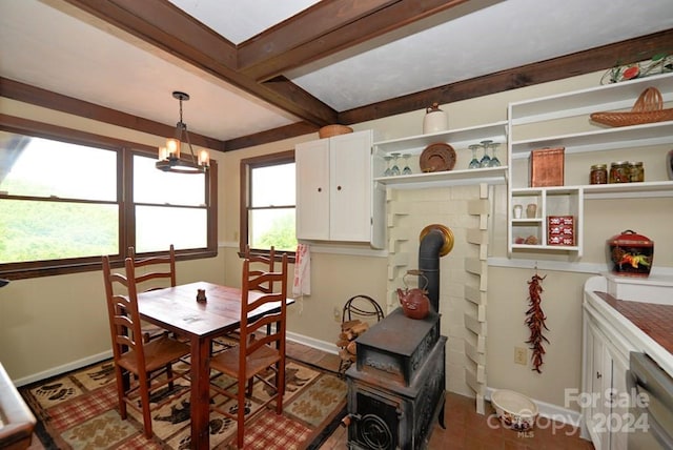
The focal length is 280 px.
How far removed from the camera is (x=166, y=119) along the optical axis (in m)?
3.18

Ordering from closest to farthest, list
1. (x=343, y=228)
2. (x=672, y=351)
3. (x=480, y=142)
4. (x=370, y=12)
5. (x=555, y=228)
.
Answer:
(x=672, y=351), (x=370, y=12), (x=555, y=228), (x=480, y=142), (x=343, y=228)

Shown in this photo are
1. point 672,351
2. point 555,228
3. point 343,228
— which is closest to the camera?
point 672,351

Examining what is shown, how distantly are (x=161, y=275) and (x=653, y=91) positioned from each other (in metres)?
3.83

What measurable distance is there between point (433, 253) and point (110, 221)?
3201mm

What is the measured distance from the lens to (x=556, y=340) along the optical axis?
1986 millimetres

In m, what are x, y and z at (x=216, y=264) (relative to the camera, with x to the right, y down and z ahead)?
(-1.67, 0.55, 3.90)

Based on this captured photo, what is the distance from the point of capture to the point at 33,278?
2.43m

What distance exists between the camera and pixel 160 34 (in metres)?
1.51

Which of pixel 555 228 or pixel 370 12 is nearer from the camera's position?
pixel 370 12

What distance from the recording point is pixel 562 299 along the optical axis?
6.45 ft

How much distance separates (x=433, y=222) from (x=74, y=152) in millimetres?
3447

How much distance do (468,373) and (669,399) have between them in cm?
146

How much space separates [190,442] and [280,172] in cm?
269

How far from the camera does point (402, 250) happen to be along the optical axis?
2.58 meters

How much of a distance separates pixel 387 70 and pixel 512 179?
1227 mm

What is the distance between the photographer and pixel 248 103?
2.78 meters

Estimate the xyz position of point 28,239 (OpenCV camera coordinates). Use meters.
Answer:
(-2.67, 0.12, 2.44)

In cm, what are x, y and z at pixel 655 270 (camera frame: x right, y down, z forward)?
(195, 28, 172)

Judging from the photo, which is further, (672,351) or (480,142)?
(480,142)

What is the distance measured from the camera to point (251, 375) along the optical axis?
1.78 m

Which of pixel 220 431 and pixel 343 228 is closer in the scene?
pixel 220 431

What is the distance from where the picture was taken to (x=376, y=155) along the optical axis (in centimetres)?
248
